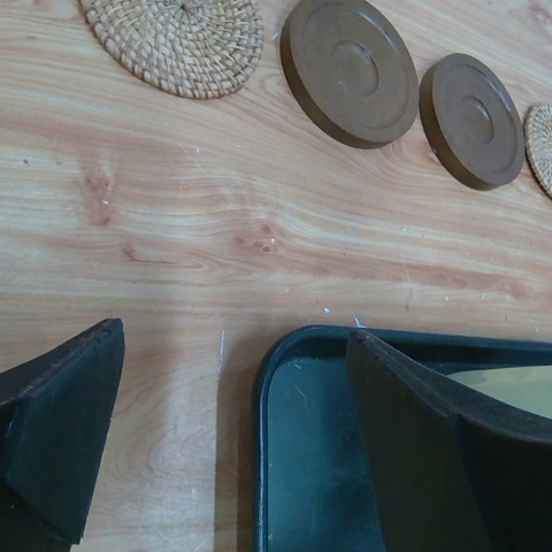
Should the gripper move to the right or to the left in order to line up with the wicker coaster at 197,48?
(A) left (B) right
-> (A) left
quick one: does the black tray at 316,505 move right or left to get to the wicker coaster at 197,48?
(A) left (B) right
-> (A) left
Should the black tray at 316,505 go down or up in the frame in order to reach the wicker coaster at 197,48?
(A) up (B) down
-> (A) up
